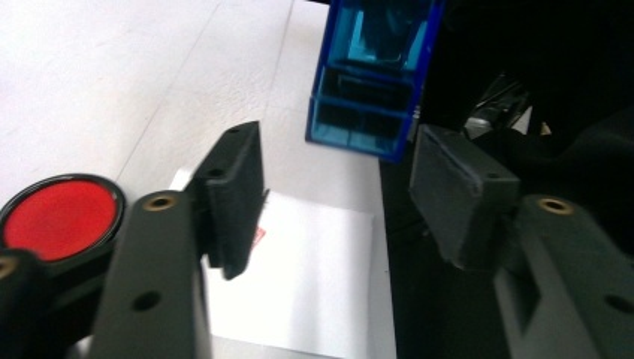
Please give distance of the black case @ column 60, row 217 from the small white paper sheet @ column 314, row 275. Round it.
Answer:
roughly 16 cm
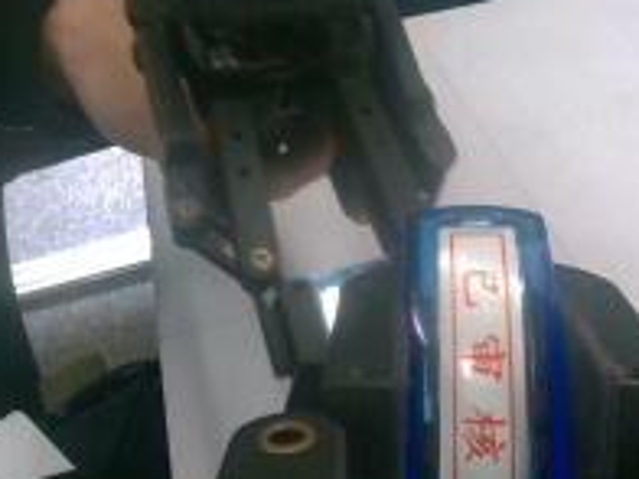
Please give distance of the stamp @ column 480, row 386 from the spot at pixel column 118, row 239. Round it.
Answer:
roughly 146 cm
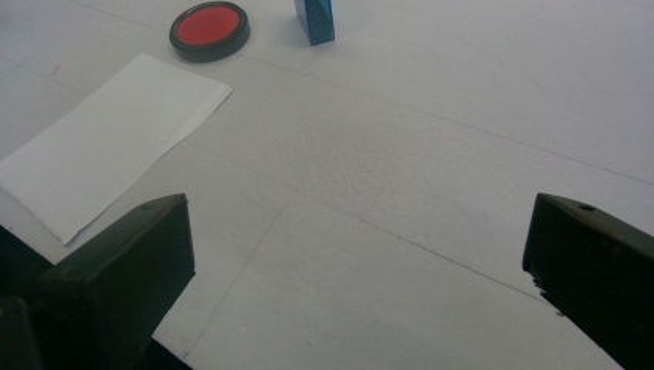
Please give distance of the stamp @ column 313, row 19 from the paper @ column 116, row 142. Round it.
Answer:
roughly 18 cm
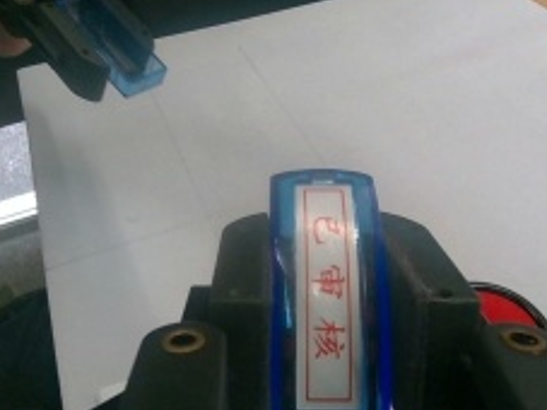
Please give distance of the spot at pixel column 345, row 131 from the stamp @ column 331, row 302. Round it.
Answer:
roughly 33 cm
